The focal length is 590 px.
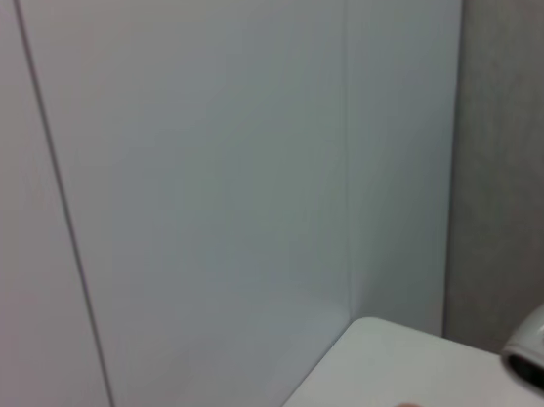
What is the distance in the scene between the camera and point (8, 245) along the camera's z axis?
1.150 feet

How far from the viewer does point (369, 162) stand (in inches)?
29.78

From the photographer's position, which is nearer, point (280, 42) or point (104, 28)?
point (104, 28)

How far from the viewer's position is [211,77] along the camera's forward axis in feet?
1.554

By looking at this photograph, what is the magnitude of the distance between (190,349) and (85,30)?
0.282 m

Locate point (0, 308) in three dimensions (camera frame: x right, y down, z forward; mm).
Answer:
(-161, 62, 354)

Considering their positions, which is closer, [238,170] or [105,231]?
[105,231]

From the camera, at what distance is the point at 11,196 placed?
1.136ft

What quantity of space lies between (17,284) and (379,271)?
581mm

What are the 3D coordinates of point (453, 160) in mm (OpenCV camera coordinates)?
(311, -74, 1028)

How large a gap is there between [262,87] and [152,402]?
28.5cm

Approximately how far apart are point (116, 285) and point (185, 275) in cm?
7.4

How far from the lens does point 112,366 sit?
442 mm

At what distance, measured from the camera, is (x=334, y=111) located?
2.149 feet

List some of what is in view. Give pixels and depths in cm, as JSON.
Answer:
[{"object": "table", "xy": [386, 375], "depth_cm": 72.3}]

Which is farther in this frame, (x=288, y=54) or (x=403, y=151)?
(x=403, y=151)

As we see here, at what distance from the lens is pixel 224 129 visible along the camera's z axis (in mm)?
500

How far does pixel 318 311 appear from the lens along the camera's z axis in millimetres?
718
